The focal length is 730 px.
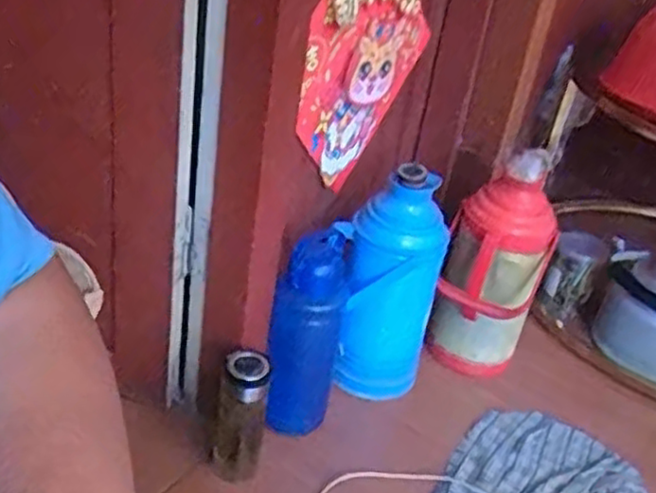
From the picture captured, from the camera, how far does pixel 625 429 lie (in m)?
1.196

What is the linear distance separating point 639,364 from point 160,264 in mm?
846

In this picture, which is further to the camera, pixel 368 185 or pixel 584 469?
pixel 368 185

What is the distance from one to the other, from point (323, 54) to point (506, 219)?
1.262 feet

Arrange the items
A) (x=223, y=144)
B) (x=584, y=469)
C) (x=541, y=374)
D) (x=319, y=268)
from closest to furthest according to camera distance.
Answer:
1. (x=223, y=144)
2. (x=319, y=268)
3. (x=584, y=469)
4. (x=541, y=374)

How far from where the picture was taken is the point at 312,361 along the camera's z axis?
39.50 inches

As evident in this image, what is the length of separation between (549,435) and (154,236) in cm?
68.7

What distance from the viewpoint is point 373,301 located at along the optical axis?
42.53 inches

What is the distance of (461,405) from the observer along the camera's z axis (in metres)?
1.198

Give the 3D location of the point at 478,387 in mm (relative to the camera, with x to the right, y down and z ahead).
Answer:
(251, 235, 1221)

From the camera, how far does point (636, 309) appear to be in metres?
1.243

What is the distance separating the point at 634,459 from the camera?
1175 mm

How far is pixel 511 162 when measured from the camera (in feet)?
3.774

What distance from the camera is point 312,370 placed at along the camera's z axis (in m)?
1.004

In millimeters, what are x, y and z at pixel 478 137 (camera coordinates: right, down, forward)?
(260, -187, 1264)

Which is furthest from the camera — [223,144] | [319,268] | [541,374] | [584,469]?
[541,374]

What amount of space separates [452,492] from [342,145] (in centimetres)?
53.0

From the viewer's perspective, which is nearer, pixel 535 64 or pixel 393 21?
pixel 393 21

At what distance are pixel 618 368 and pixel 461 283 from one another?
38.8cm

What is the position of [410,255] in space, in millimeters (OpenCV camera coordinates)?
(119, 13, 1059)

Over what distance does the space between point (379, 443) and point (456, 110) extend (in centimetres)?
58.4

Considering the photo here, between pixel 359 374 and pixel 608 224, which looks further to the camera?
pixel 608 224

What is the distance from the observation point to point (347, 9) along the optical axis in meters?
0.906
